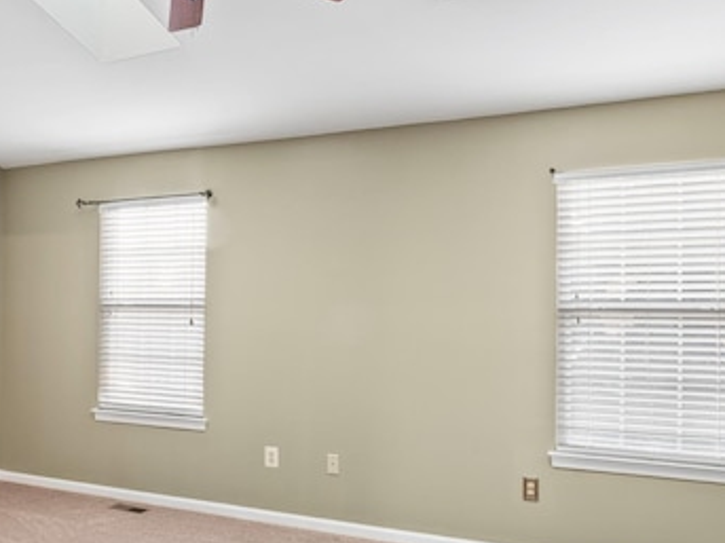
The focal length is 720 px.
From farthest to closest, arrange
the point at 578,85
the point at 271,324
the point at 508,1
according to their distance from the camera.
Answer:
the point at 271,324, the point at 578,85, the point at 508,1

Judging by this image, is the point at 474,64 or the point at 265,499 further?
the point at 265,499

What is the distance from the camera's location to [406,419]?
4.04m

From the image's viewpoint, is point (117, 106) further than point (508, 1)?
Yes

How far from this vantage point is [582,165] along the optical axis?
3847mm

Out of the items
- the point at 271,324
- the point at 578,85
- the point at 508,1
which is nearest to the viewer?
the point at 508,1

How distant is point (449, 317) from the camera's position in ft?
13.1

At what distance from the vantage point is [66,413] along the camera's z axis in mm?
4810

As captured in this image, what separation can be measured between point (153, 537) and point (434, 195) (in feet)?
8.02

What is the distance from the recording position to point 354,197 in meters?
4.22

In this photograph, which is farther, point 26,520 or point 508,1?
point 26,520

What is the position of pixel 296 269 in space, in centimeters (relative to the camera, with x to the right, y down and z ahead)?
(-40, -1, 432)

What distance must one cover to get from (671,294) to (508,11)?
155 cm

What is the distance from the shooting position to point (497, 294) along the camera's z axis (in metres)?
3.93

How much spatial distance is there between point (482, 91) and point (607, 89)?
1.85 feet

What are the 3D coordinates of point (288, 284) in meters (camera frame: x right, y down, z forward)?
(-0.45, 0.08, 4.33)

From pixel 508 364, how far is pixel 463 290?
446 mm

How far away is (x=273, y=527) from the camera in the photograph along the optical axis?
13.7 ft

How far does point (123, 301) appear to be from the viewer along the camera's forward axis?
474 cm

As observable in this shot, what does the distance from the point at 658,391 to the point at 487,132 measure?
1.54m

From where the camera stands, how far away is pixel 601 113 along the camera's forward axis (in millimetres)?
3850

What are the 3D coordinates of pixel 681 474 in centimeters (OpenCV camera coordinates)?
(146, 95, 360)

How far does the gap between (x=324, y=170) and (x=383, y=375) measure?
124cm
